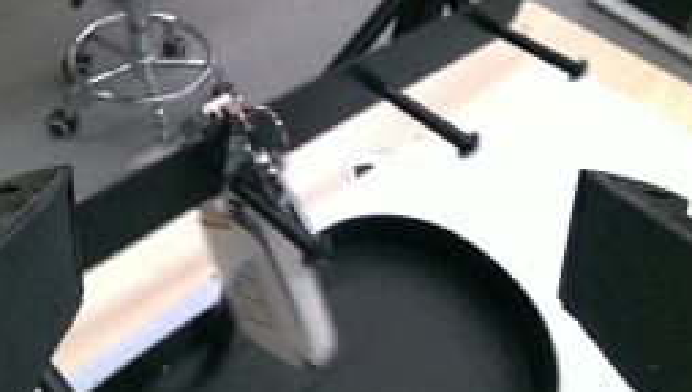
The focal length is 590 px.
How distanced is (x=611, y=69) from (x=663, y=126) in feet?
0.35

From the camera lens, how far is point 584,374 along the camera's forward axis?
36.1 cm

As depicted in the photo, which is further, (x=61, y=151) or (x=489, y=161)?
(x=61, y=151)

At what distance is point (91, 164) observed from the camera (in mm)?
1179

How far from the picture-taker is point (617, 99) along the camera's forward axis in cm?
55.5

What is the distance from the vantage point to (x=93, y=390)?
0.26 meters

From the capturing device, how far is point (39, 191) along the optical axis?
82mm

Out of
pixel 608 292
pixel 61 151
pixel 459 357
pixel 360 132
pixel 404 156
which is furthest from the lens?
pixel 61 151

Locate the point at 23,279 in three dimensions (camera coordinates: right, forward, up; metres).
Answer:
(-0.043, 0.074, -0.011)

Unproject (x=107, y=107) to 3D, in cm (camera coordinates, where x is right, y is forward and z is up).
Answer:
(-54.8, 129.3, 20.3)

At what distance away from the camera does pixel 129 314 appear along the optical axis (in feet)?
1.11

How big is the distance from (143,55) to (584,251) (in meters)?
1.26

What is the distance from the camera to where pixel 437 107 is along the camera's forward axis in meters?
0.53

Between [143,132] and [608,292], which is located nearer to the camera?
[608,292]

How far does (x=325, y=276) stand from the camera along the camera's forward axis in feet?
1.19

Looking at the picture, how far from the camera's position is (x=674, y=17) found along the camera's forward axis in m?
1.92

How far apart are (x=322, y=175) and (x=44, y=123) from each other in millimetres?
1017

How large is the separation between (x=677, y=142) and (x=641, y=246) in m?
0.50

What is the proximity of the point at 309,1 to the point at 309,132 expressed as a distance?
167.2 cm

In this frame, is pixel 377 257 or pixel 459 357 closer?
pixel 459 357

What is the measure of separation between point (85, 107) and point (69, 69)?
0.10 meters

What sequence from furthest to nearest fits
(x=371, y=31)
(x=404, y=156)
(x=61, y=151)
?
1. (x=371, y=31)
2. (x=61, y=151)
3. (x=404, y=156)

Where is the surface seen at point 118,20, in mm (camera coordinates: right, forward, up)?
(-537, 1322, 416)
